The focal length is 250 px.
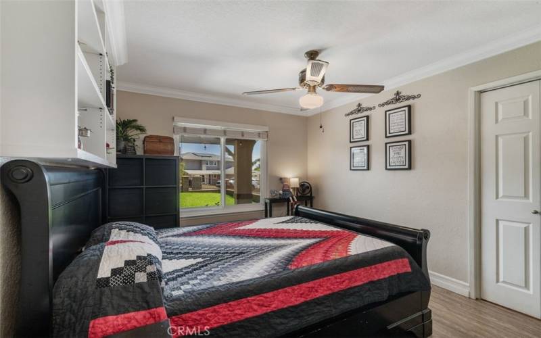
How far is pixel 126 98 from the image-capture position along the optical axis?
3.46m

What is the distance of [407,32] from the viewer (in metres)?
2.18

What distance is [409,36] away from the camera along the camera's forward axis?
7.42 feet

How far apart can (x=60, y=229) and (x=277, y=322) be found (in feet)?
3.65

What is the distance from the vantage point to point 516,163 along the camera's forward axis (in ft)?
7.66

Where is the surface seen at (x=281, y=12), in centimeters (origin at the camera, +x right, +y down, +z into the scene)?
(9, -120, 190)

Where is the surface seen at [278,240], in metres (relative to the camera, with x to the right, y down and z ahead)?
(0.06, 0.58, 2.02)

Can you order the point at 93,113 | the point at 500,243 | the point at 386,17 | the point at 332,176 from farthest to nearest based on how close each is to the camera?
the point at 332,176 → the point at 500,243 → the point at 386,17 → the point at 93,113

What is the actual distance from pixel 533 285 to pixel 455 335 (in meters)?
0.95

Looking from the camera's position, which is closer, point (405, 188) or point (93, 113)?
point (93, 113)

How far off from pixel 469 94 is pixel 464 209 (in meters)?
1.22

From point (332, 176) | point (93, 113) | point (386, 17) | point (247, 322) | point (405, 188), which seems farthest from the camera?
point (332, 176)

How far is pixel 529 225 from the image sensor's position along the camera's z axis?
2.28m

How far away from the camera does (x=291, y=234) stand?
218 centimetres

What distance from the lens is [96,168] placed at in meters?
2.36

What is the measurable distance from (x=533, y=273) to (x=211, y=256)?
9.37 feet

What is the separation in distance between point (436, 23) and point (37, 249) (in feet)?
9.47

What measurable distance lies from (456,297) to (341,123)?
2766mm

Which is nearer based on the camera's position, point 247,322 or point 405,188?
point 247,322

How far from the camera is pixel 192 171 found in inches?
160

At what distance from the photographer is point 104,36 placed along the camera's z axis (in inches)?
65.0

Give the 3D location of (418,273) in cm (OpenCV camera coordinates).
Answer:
(105, 74, 176)

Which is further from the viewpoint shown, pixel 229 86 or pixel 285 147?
pixel 285 147
